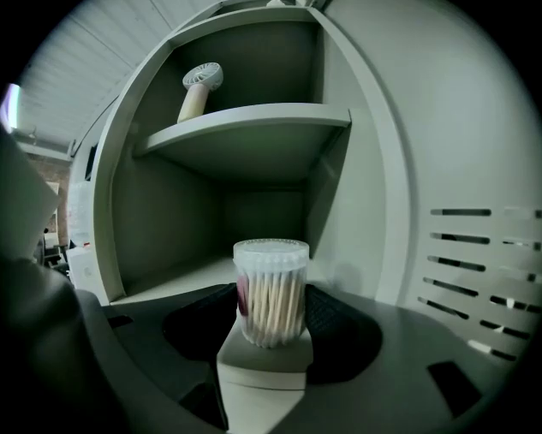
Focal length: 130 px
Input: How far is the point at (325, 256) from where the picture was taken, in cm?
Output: ~20.0 cm.
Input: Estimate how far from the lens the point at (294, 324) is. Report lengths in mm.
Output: ~74 mm.
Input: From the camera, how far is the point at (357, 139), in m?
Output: ~0.098 m.
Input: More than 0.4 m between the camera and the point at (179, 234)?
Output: Nope.
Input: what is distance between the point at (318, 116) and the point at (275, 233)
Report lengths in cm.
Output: ~40.2 cm.
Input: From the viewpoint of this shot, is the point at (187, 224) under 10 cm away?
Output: Nope.
